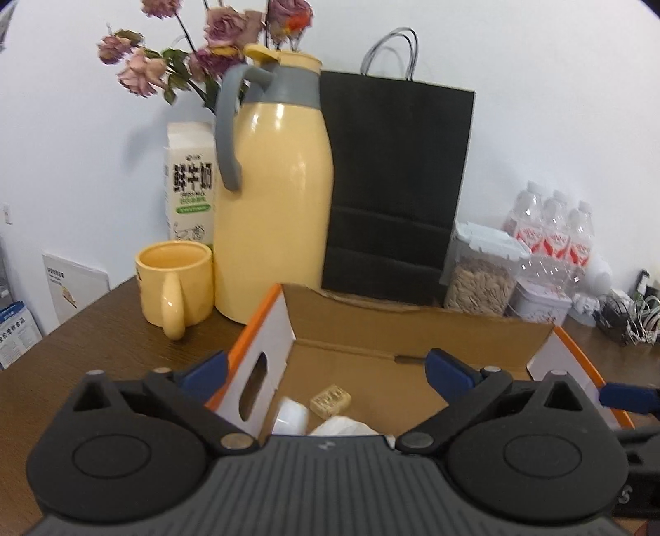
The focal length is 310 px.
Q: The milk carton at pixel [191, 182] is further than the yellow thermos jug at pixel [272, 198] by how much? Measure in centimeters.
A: Looks like 9.4 centimetres.
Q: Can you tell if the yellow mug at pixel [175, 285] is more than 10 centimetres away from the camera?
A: yes
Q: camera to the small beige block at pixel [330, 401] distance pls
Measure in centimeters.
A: About 24.9 centimetres.
